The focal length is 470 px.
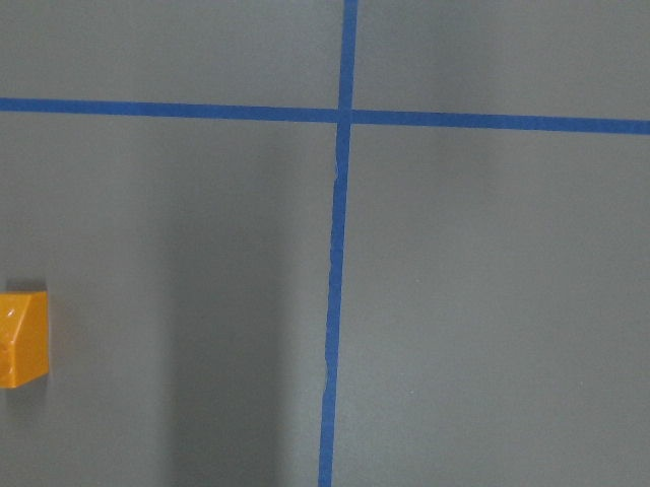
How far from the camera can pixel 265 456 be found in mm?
358

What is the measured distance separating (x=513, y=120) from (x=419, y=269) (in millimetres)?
128

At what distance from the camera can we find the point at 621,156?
34.0 centimetres

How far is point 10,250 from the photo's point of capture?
1.178 feet

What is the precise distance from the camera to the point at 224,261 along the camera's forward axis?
35.3 centimetres

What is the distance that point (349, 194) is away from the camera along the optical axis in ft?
1.142

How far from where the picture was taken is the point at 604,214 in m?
0.342

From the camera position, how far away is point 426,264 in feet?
1.142

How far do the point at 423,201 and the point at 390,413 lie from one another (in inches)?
6.33

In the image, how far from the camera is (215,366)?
0.356m

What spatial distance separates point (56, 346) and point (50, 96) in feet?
0.624

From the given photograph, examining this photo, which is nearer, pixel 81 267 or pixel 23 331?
pixel 23 331

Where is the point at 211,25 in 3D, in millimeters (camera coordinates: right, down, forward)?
(-85, -160, 347)

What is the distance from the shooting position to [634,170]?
1.115ft

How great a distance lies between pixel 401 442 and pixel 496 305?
0.125 meters

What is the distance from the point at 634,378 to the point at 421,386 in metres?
0.156

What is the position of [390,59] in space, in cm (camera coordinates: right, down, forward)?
(4.7, -13.4, 34.3)

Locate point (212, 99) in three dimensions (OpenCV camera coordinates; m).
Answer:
(-0.084, -0.106, 0.349)

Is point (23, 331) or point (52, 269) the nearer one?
point (23, 331)

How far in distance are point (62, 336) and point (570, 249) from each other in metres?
0.387
